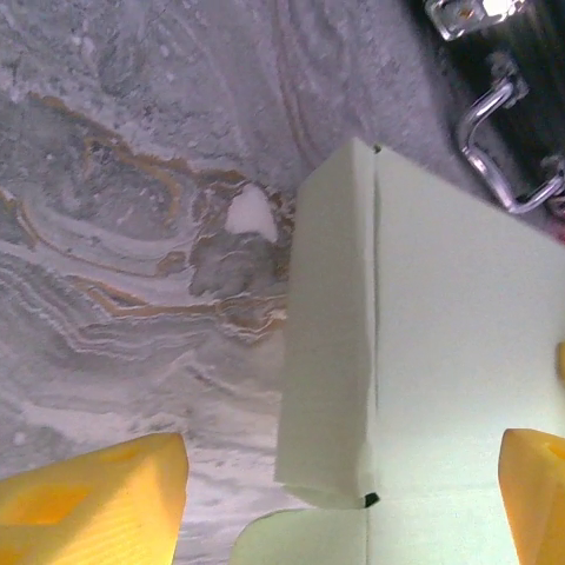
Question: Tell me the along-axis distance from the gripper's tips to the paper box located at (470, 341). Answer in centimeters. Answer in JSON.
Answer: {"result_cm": 5.5}

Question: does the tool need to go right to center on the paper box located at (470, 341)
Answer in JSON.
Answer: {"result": true}

